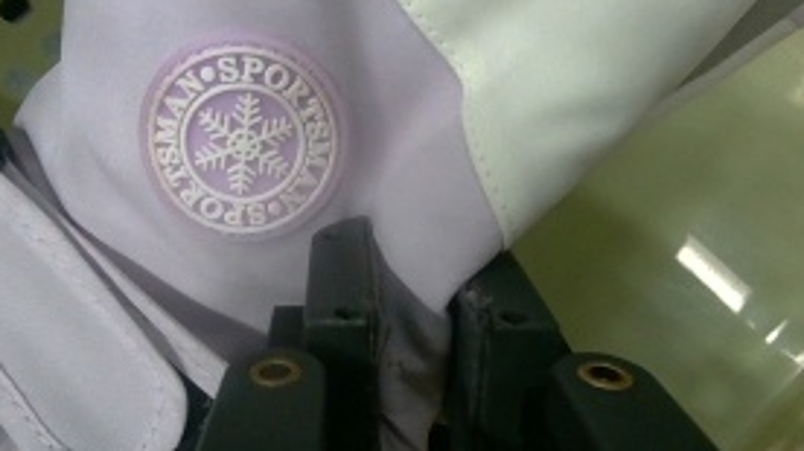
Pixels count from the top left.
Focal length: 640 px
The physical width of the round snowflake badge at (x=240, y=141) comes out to 0.028 meters.
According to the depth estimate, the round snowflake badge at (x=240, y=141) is 0.092 meters from the camera.
